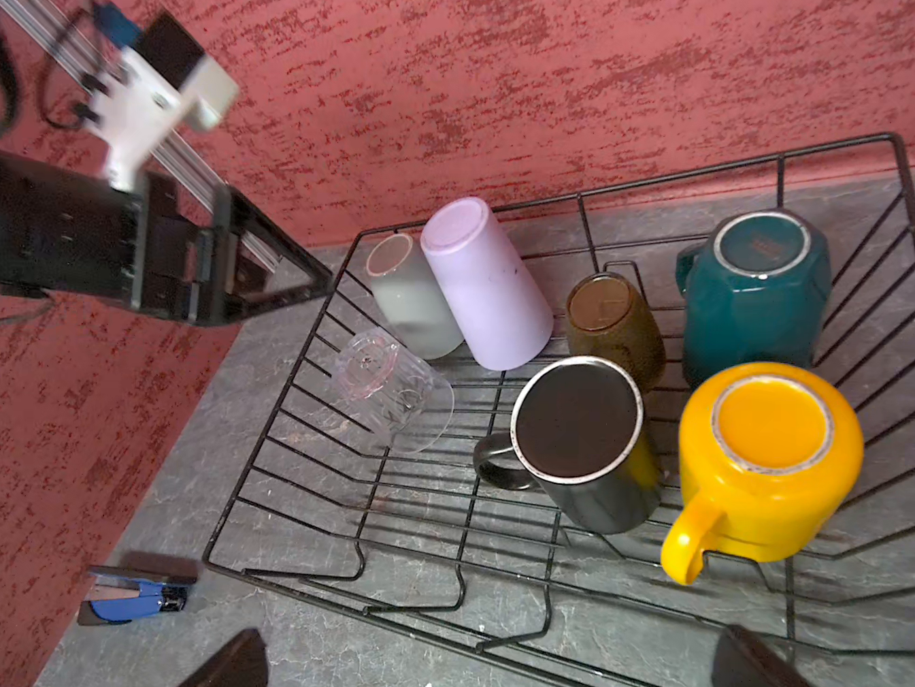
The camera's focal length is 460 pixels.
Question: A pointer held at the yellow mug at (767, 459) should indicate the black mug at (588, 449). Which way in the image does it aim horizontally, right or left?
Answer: Left.

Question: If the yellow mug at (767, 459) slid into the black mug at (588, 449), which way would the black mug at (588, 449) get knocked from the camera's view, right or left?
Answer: Left.

